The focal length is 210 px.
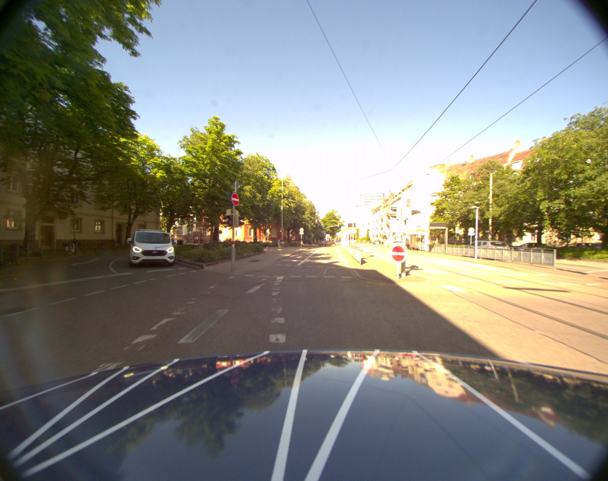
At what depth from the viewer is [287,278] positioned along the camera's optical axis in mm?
9385

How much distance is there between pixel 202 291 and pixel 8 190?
23.2 m

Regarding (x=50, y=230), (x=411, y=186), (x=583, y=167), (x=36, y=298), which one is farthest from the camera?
(x=411, y=186)

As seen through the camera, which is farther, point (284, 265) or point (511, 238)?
point (511, 238)

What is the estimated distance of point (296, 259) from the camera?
17.8m

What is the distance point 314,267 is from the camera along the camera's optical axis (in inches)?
537

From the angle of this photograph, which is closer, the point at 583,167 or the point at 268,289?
the point at 268,289

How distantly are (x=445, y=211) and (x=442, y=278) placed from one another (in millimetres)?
34603

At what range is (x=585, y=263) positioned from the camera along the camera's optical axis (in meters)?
16.4

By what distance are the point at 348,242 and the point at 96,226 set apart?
31.2 m

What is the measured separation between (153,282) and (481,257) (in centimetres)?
2076

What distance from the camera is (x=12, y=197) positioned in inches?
679

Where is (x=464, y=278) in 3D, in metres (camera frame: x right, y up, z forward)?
(7.32, -1.64, 9.84)

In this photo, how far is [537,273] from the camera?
36.0 ft

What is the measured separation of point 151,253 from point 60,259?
9.79 meters

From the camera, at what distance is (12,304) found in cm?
547

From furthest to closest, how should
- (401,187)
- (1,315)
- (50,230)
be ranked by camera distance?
(401,187) → (50,230) → (1,315)

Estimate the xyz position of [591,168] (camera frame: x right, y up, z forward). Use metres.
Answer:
(19.30, 5.01, 14.37)

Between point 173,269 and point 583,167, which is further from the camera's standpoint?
point 583,167

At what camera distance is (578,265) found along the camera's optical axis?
1565cm

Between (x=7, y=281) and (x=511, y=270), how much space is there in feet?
75.2

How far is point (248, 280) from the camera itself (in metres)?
8.91

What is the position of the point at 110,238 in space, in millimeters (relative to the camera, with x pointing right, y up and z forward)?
(-25682, 641, 28096)
